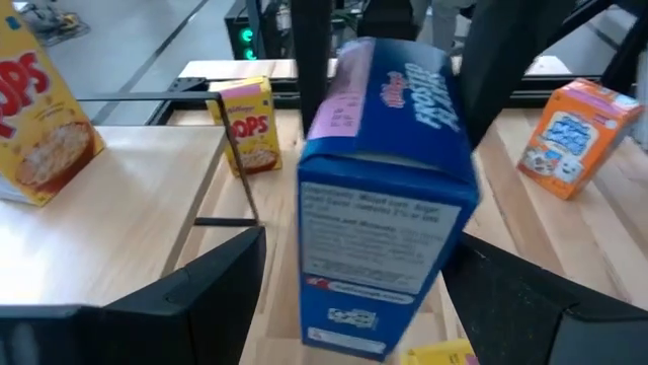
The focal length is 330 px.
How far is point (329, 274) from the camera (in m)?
0.100
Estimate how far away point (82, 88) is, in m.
2.420
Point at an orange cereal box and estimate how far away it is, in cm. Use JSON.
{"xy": [590, 115], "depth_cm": 34.1}
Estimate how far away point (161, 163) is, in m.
0.265
